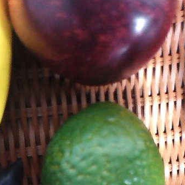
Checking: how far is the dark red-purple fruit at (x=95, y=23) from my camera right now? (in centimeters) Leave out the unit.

8.5

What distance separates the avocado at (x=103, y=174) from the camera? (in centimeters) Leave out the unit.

9.7

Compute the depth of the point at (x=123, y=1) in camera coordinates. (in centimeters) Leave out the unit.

8.3

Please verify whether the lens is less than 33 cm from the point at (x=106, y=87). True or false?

true

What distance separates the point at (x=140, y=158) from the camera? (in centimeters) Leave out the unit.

10.3

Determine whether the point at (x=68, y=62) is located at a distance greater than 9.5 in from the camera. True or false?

false

